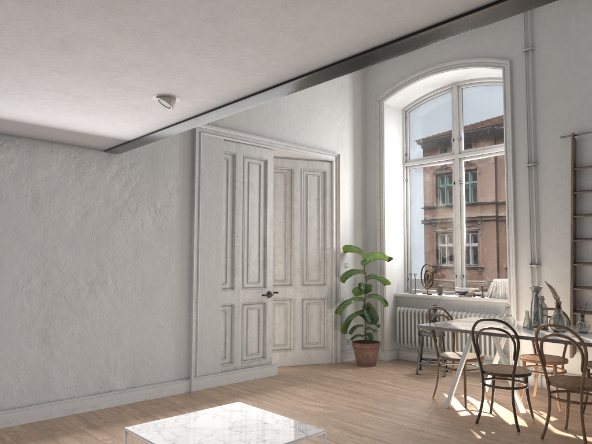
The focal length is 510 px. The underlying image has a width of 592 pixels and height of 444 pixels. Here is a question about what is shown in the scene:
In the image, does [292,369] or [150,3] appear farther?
[292,369]

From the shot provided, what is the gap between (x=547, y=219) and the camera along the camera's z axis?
577 centimetres

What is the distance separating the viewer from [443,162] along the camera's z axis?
732 cm

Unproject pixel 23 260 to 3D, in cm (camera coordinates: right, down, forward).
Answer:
(-236, 30, 445)

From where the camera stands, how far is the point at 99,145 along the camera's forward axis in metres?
4.79

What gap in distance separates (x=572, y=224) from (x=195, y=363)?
4.31m

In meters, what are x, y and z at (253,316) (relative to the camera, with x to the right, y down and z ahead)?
(-0.51, 1.09, 6.20)

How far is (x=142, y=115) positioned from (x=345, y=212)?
4087mm

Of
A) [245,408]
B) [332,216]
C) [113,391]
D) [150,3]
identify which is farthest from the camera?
[332,216]

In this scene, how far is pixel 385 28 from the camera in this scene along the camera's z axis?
2.37 m

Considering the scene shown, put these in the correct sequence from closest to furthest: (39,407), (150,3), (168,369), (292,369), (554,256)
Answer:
(150,3)
(39,407)
(168,369)
(554,256)
(292,369)

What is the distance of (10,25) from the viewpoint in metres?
2.36

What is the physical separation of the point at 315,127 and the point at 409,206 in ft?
6.26

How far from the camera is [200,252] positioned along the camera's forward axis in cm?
568

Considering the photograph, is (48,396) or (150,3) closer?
(150,3)

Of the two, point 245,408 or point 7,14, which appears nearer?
point 7,14

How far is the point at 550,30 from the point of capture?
5.85m

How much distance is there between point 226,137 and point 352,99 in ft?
8.07

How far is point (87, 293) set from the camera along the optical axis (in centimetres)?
481

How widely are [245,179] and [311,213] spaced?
4.23 ft

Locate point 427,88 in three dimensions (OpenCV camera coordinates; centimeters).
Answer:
(189, -198, 739)

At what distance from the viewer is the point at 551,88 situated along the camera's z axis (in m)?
5.82

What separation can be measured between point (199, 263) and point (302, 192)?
2033 millimetres
